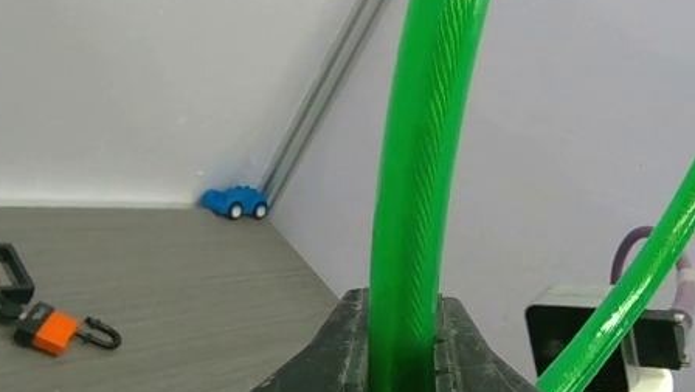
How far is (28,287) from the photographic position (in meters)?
0.659

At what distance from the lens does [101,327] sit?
2.219ft

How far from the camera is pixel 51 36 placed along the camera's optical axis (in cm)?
72.6

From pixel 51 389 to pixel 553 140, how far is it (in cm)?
58.7

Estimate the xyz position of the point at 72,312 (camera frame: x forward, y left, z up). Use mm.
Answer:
(687, 271, -116)

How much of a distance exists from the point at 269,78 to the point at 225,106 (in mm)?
72

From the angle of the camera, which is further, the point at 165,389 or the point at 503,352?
the point at 503,352

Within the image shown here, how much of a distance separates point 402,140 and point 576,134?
0.721 m

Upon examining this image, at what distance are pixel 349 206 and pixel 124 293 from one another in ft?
1.158

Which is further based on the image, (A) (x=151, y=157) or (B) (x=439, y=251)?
(A) (x=151, y=157)

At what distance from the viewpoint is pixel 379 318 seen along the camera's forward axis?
0.359ft

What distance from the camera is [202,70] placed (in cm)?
86.9

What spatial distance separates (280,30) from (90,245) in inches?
14.25

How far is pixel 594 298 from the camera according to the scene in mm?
266

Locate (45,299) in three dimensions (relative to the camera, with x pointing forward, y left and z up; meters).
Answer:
(0.684, 0.295, -0.103)

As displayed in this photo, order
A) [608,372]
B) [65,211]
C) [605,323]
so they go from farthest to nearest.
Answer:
[65,211]
[608,372]
[605,323]

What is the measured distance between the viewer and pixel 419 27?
10.0 cm

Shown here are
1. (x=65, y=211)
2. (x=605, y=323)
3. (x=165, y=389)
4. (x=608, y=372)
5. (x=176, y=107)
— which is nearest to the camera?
(x=605, y=323)

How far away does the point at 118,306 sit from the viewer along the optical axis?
28.50 inches

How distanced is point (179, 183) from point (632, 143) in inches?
23.63

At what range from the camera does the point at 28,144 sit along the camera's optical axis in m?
0.780

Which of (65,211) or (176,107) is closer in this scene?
(65,211)

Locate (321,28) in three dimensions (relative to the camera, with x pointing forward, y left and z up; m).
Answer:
(0.952, 0.033, 0.232)
